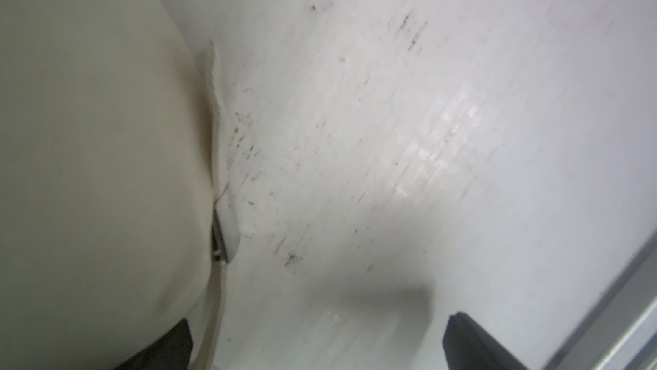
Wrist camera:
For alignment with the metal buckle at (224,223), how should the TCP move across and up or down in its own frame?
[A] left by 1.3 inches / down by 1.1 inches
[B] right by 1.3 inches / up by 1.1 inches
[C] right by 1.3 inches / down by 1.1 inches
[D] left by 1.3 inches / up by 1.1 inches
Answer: [D]
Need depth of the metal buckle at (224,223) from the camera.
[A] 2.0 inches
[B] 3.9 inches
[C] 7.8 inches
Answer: [B]
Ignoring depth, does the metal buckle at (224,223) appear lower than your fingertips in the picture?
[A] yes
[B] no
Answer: [B]
